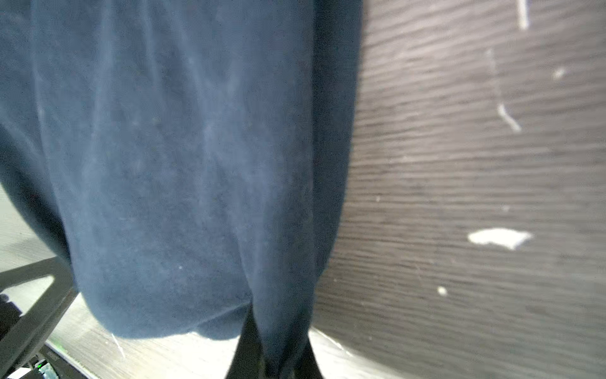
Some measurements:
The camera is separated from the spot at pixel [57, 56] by 0.081 m.
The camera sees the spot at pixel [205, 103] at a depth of 0.062 m.
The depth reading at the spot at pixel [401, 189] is 0.064 m.
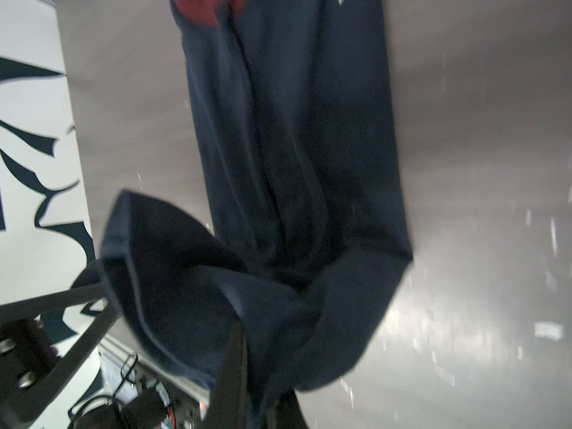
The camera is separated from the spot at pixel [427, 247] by 0.190 m.
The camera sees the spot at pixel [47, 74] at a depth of 0.506 m.
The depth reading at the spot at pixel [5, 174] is 0.463 m.
